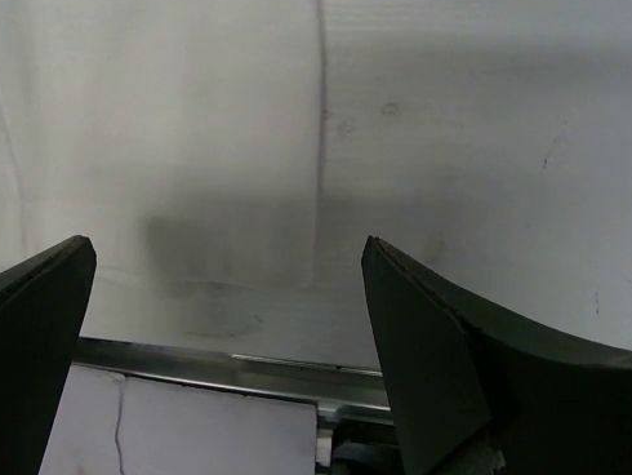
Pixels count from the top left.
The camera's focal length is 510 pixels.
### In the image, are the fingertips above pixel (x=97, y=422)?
Yes.

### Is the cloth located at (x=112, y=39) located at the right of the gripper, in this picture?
No.

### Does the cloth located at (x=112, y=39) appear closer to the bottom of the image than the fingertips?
No.

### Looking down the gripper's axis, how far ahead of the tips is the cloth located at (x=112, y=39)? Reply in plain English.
I'd say 6.1 centimeters.

